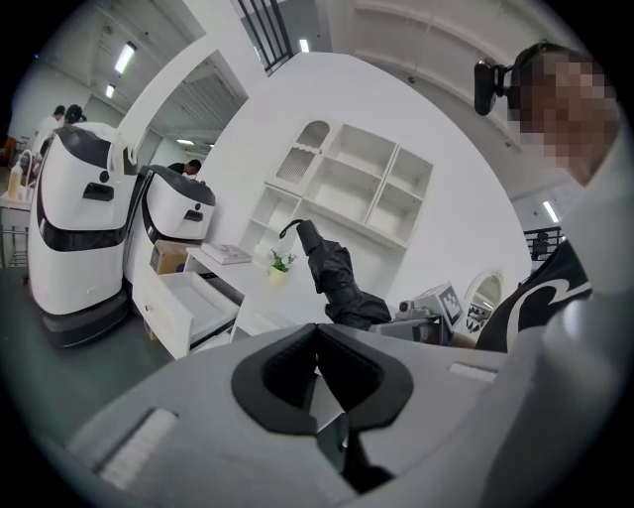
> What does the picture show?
A fisheye view over a black gripper shows a white room with a shelf unit, a desk with its drawer pulled out, a black-covered robot arm, white robots and a few people.
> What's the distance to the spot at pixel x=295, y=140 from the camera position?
0.912 metres
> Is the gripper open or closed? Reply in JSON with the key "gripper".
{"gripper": "closed"}
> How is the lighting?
Bright, with overhead lights
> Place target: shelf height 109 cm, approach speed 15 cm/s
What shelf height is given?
The shelf height given is 109 cm.
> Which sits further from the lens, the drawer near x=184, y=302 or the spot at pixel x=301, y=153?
the spot at pixel x=301, y=153
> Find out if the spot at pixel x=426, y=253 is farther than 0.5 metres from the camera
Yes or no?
yes
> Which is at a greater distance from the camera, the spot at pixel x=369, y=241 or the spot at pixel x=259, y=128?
the spot at pixel x=259, y=128
